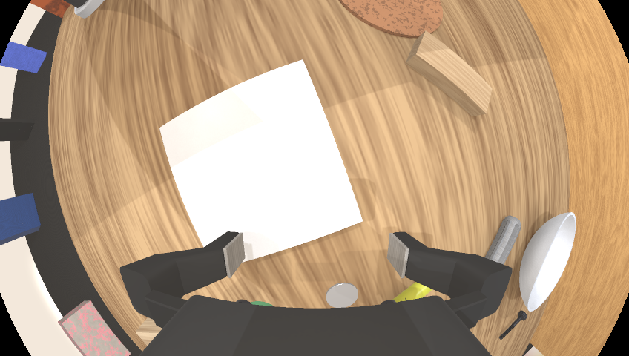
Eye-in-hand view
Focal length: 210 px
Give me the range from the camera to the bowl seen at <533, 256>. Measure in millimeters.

115

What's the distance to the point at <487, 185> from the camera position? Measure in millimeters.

130

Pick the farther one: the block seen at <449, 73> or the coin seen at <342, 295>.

coin

